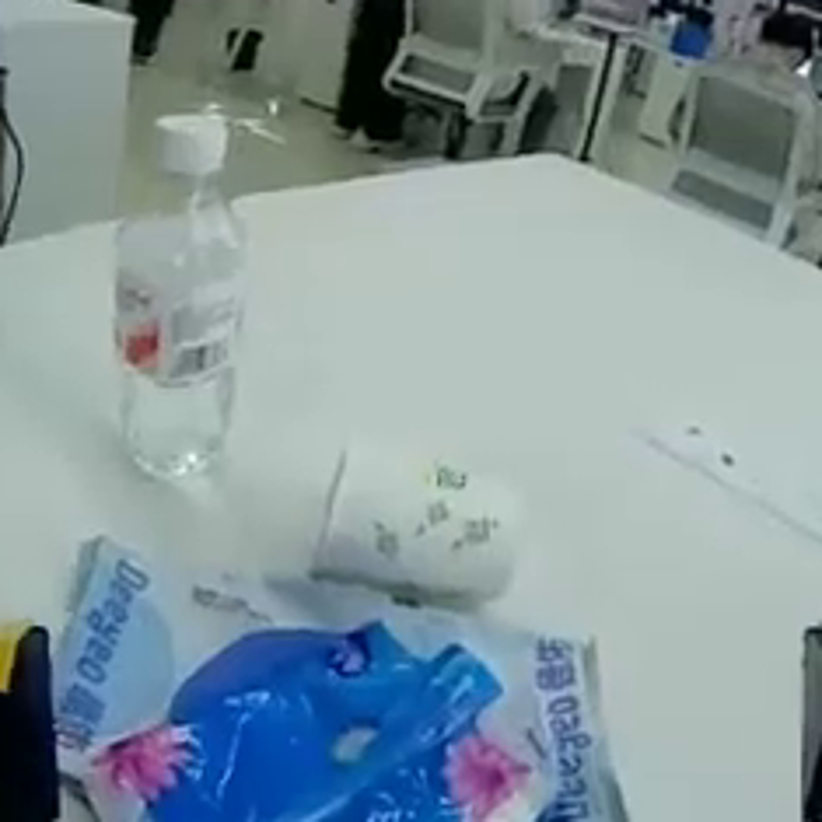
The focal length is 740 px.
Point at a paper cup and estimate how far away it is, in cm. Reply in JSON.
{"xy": [414, 522], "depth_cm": 29.3}
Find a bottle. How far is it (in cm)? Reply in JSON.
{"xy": [180, 260], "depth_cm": 30.8}
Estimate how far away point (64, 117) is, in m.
1.808
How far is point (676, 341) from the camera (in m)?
0.622
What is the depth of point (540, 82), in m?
3.161
